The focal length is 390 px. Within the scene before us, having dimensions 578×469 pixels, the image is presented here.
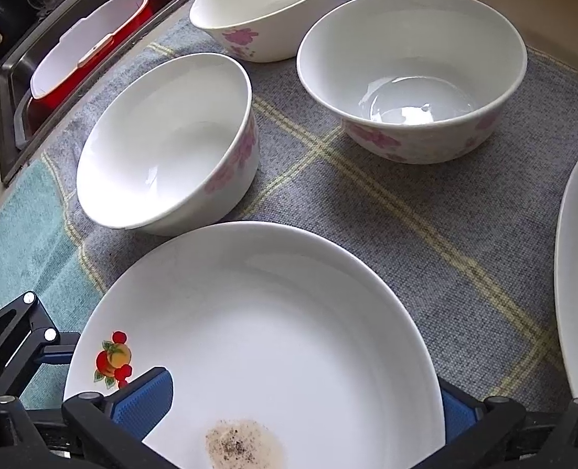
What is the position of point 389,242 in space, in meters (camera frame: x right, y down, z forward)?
(0.046, 0.003, 0.175)

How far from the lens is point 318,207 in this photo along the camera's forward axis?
19.6 centimetres

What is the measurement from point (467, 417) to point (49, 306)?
26.6 cm

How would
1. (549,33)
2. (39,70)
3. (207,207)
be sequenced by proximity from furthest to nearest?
(39,70)
(549,33)
(207,207)

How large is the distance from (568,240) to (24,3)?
1.186 m

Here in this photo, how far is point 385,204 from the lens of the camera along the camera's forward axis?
0.603 ft

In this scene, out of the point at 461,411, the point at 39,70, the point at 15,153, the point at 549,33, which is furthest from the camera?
the point at 39,70

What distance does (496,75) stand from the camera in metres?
0.157

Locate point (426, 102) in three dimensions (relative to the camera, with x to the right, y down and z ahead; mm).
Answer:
(74, -74, 198)

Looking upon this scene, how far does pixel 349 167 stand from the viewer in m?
0.200

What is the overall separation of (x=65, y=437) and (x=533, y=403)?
0.533 feet

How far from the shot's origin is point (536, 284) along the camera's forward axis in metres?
0.143

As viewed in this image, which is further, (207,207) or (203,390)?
(207,207)

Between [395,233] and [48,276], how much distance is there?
244 millimetres

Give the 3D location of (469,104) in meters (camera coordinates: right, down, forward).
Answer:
(0.097, -0.074, 0.189)

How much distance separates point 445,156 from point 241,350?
0.409 ft

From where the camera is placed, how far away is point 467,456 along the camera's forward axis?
0.060 meters

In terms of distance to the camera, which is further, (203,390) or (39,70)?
(39,70)

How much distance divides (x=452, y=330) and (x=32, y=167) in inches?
15.25

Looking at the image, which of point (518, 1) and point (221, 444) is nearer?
point (221, 444)

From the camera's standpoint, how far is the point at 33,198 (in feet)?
1.034

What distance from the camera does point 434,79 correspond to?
204mm

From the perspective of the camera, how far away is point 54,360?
17.6cm
